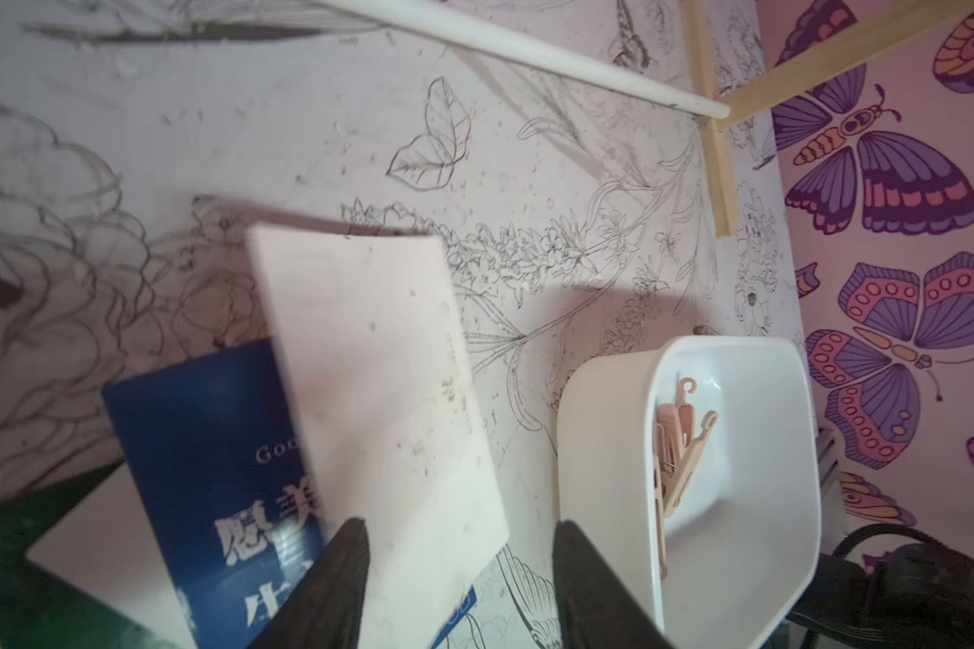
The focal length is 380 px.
Is the white plastic tray at (x=743, y=528) left or right of the gripper, and by how much?

right: 23.2cm

How far ahead of the fingertips is the white plastic tray at (x=743, y=528), measured along the gripper's pointing direction?

about 14.4cm

